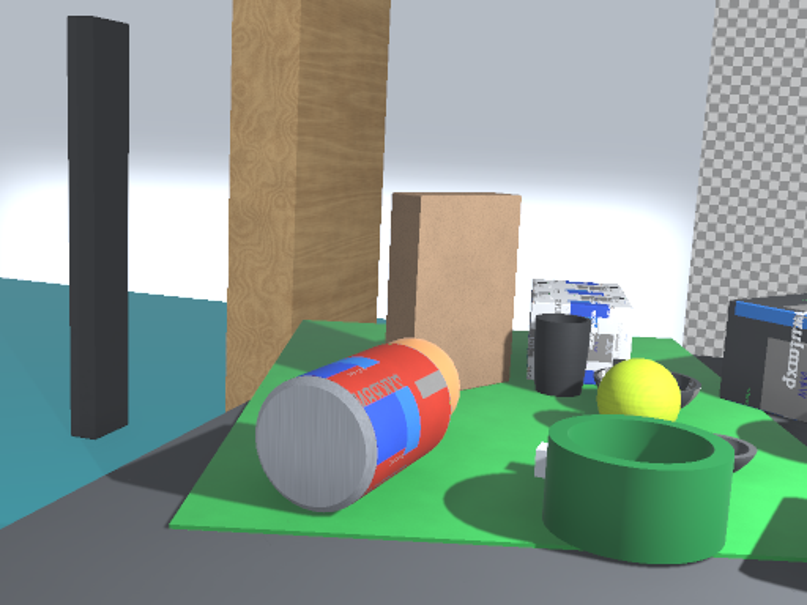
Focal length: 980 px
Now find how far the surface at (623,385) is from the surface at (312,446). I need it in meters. 0.243 meters
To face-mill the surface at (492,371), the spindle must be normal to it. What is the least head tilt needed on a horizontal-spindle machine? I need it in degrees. 0°
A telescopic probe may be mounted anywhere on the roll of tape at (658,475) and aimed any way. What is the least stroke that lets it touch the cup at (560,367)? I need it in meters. 0.213 meters
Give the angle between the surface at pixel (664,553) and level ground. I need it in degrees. 90°
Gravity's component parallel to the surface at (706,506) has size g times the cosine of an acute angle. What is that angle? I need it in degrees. 0°
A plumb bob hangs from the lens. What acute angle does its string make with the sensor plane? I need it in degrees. 10°
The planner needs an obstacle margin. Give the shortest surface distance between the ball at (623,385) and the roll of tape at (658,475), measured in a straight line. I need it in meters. 0.088 meters
